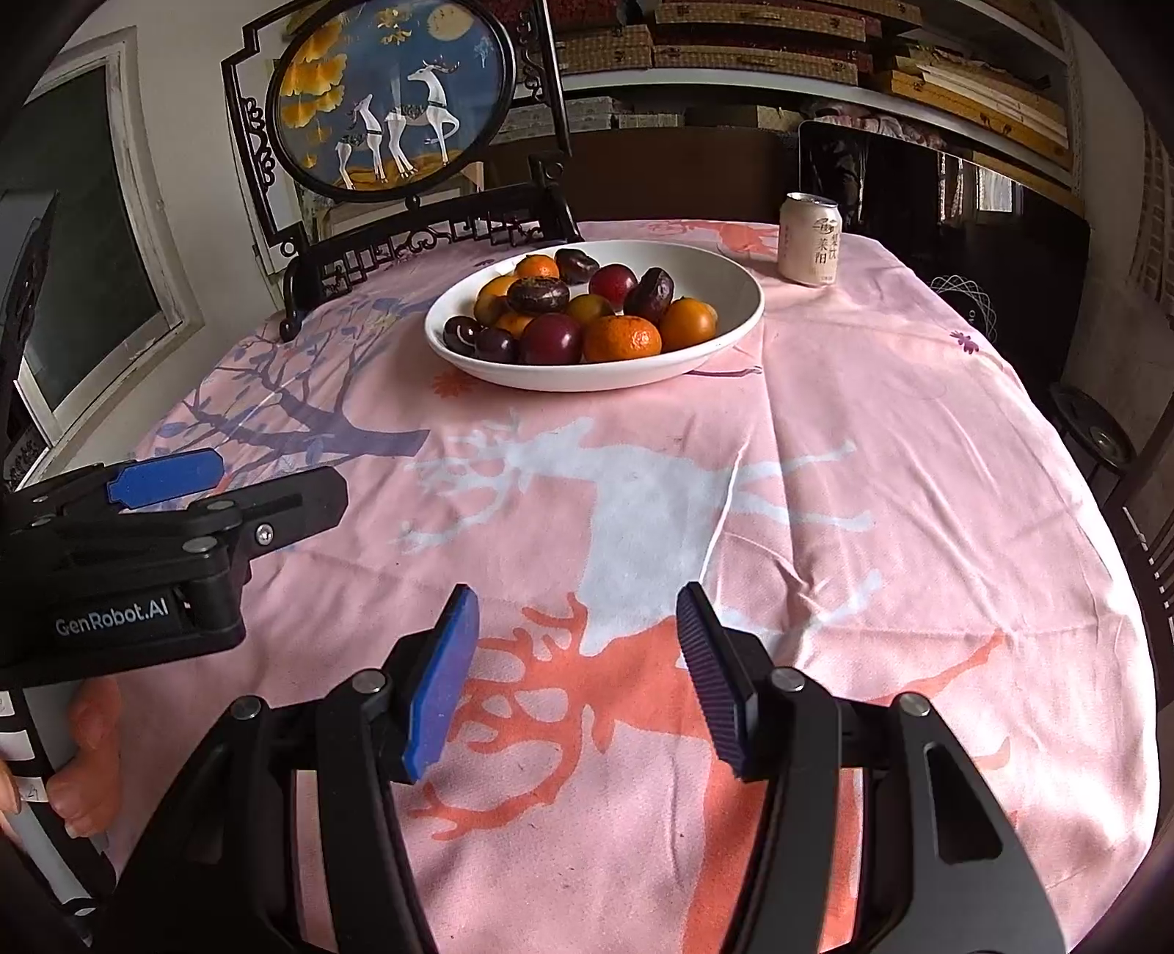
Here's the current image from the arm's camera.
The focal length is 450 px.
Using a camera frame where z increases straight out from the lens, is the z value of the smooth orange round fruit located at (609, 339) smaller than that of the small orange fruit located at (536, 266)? yes
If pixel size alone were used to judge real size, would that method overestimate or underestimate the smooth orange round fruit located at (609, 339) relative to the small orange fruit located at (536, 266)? overestimate
